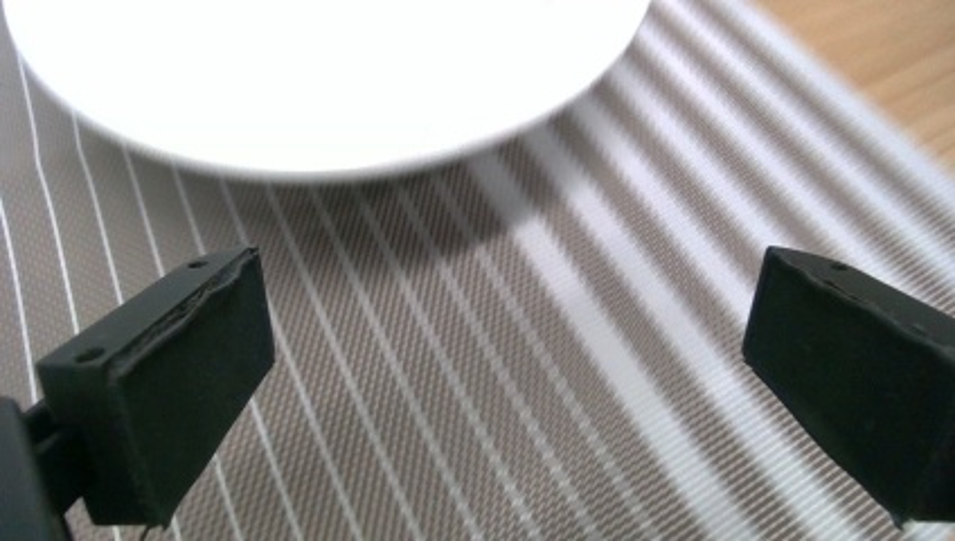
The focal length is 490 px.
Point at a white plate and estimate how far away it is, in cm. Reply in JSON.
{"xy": [327, 77], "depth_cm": 17.8}
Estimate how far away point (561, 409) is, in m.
0.134
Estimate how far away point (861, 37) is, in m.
0.204
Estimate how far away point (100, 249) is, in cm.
15.2
